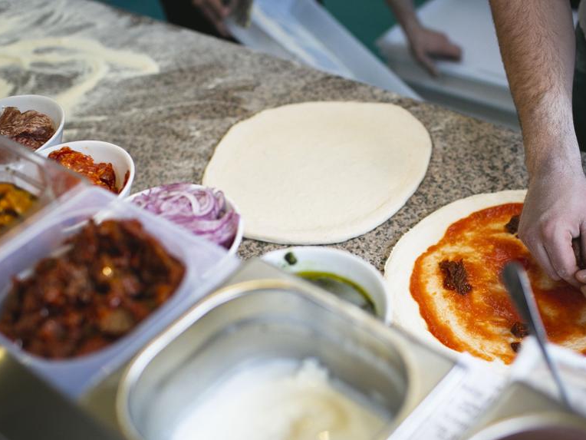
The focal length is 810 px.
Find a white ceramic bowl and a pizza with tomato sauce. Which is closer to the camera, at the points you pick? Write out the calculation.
White ceramic bowl: at (337, 267), depth ≈ 80.3 cm
Pizza with tomato sauce: at (477, 292), depth ≈ 90.9 cm
Depths: 80.3 < 90.9
Answer: white ceramic bowl
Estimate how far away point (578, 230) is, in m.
0.86
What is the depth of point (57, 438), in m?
0.66
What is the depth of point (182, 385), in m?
0.64
